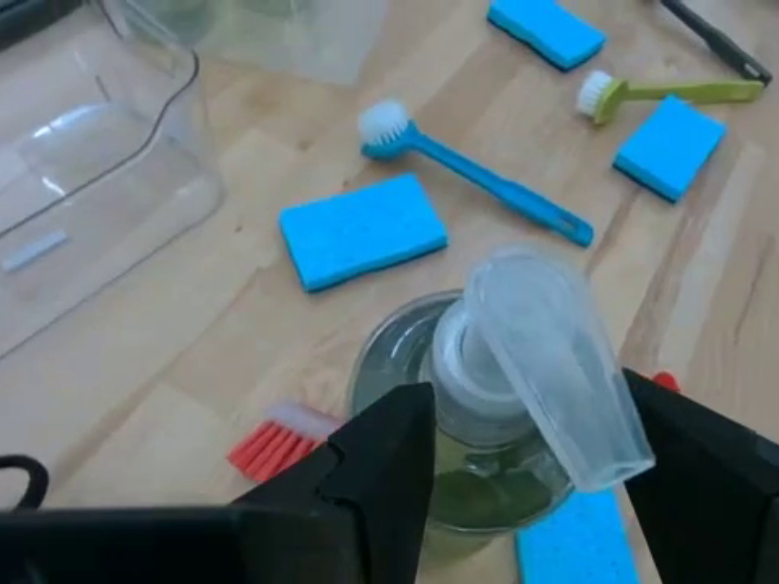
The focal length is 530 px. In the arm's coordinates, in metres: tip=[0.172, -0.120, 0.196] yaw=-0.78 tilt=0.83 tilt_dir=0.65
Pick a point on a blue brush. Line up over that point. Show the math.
Blue brush: at (390, 135)
Spot straight below the gripper: (433, 497)
Error right in the picture ~ -0.040 m
Error up in the picture ~ 0.252 m
Picture right, in the arm's axes = (cos(yaw), sin(yaw)) = (cos(-0.78), sin(-0.78)) = (0.711, -0.703)
Picture up, in the arm's axes = (-sin(yaw), cos(yaw)) = (0.703, 0.711)
Move = error right * picture right + error up * picture up = -0.040 * (0.711, -0.703) + 0.252 * (0.703, 0.711) = (0.149, 0.207) m
Goal = tip + move = (0.172, -0.120) + (0.149, 0.207) = (0.321, 0.087) m
Distance to move = sqrt(0.149**2 + 0.207**2) = 0.255 m
Lined up already (within 0.02 m)? 0.255 >= 0.02, so no
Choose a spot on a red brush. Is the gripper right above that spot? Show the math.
Red brush: at (296, 429)
Spot straight below the gripper: (433, 497)
Error right in the picture ~ -0.075 m
Error up in the picture ~ 0.031 m
Picture right, in the arm's axes = (cos(yaw), sin(yaw)) = (cos(-0.78), sin(-0.78)) = (0.711, -0.703)
Picture up, in the arm's axes = (-sin(yaw), cos(yaw)) = (0.703, 0.711)
Move = error right * picture right + error up * picture up = -0.075 * (0.711, -0.703) + 0.031 * (0.703, 0.711) = (-0.032, 0.075) m
Goal = tip + move = (0.172, -0.120) + (-0.032, 0.075) = (0.140, -0.045) m
Distance to move = sqrt((-0.032)**2 + 0.075**2) = 0.082 m
Lined up (within 0.02 m)? 0.082 >= 0.02, so no
